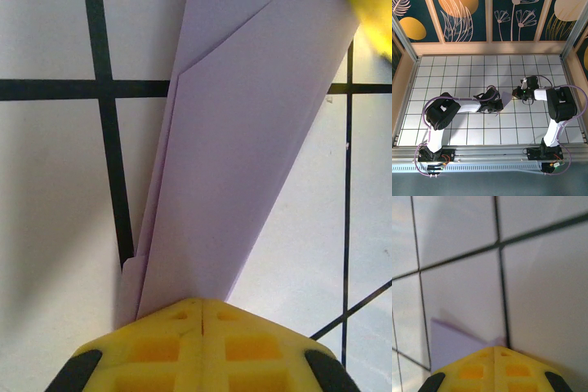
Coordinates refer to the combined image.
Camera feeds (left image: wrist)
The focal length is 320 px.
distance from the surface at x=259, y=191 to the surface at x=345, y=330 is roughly 9.4 centimeters
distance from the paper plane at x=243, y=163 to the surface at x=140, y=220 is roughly 3.7 centimeters
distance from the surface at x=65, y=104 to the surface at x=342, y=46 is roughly 10.2 centimeters
